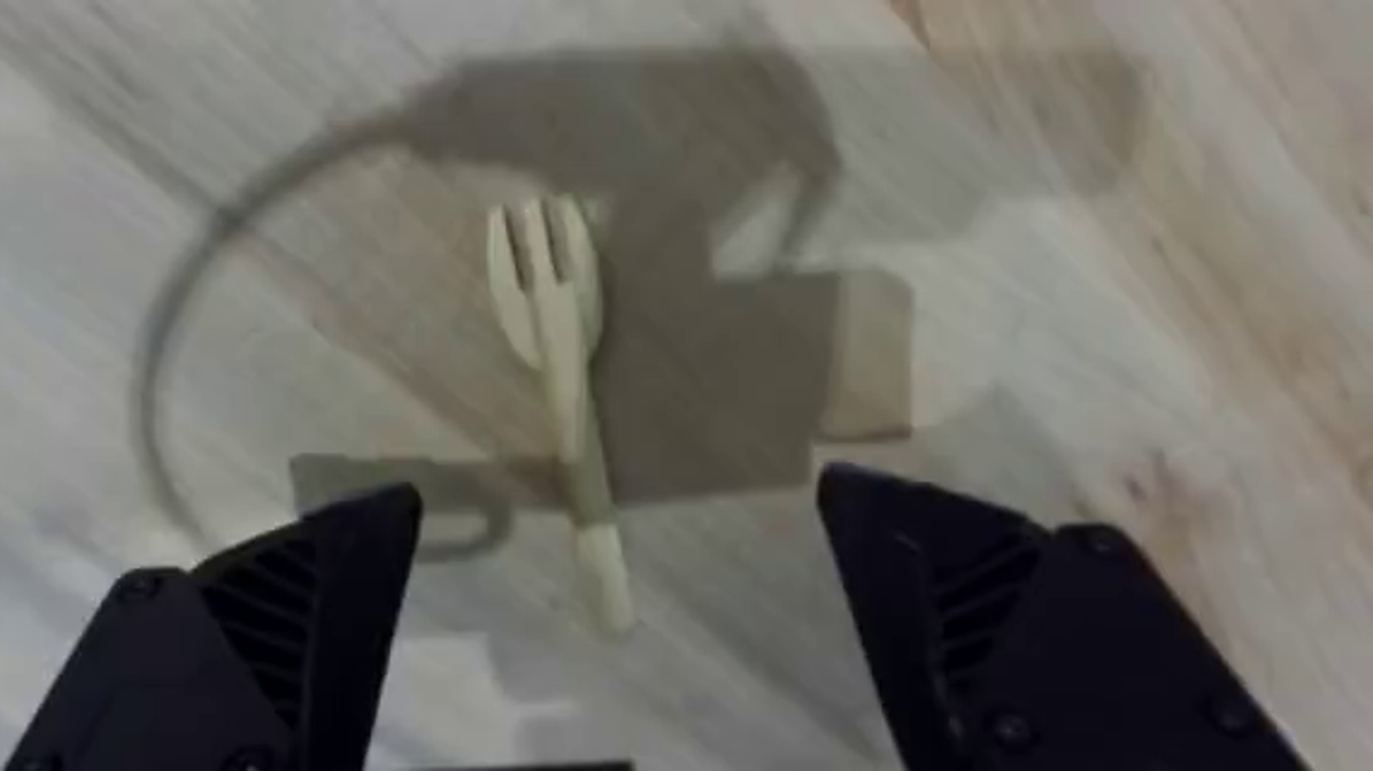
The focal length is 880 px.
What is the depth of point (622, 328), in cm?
20.9
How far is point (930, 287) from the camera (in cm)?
21.1
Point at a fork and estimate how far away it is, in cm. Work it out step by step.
Position in the image: (545, 290)
Endpoints: (534, 201), (579, 559)
Span in the image = sqrt((579 - 534)^2 + (559 - 201)^2) = 361 px
Actual span: about 9.0 cm
Depth = focal length * actual span / span in the image = 880 * 9.0 / 361 = 21.9 cm
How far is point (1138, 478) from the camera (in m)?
0.235
